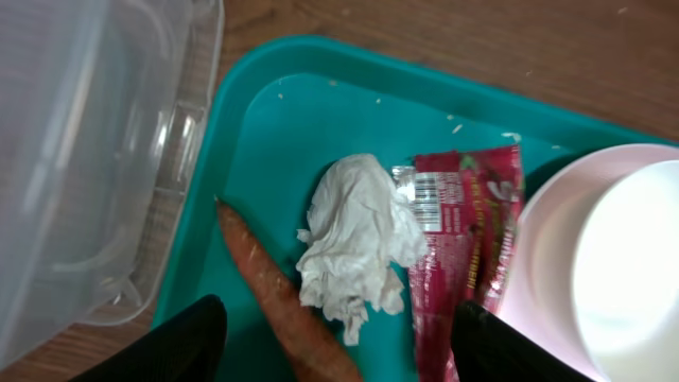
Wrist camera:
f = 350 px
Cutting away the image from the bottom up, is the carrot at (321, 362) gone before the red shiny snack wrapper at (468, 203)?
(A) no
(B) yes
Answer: B
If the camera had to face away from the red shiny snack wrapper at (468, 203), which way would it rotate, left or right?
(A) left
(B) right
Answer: A
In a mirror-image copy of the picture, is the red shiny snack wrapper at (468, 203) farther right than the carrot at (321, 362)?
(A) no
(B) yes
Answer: A
